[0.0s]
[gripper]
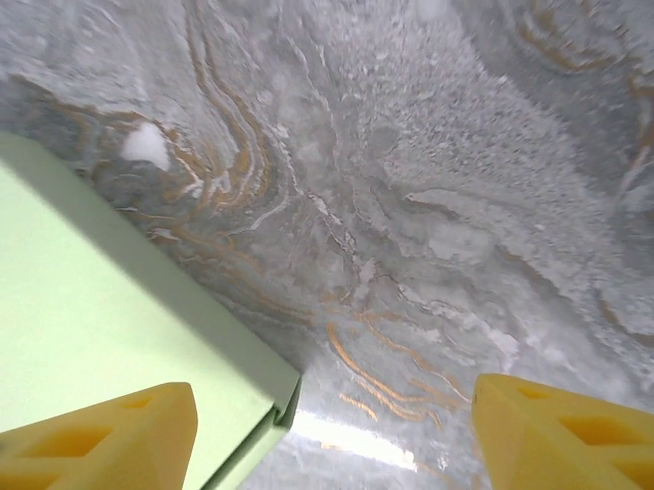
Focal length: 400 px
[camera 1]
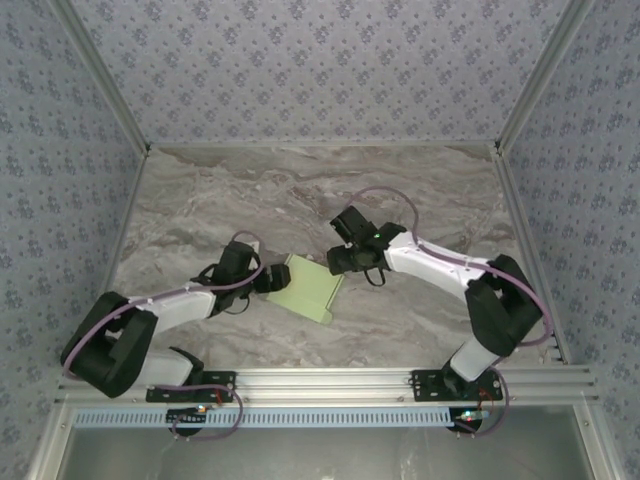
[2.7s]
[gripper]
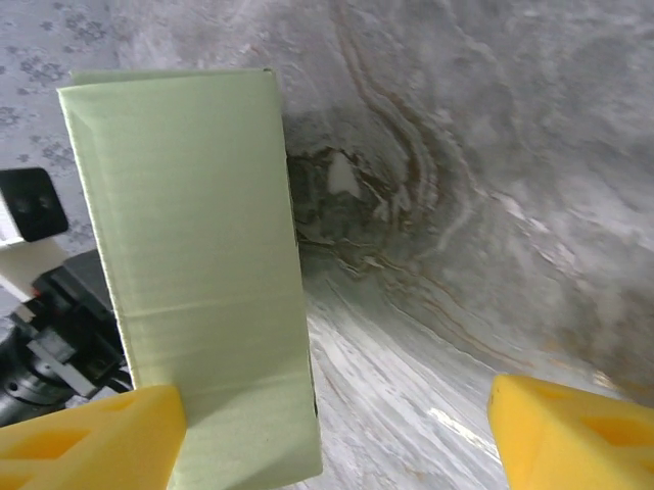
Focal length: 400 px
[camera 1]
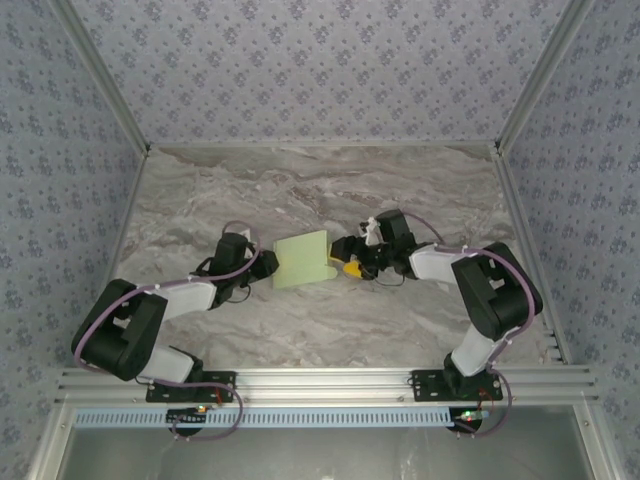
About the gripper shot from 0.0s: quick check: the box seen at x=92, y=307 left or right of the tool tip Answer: left
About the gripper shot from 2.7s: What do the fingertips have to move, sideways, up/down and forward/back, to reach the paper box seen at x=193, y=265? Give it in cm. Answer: left: 3.0; up: 3.1; forward: 0.7
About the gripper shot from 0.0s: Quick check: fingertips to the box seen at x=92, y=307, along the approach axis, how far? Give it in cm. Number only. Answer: 3.9
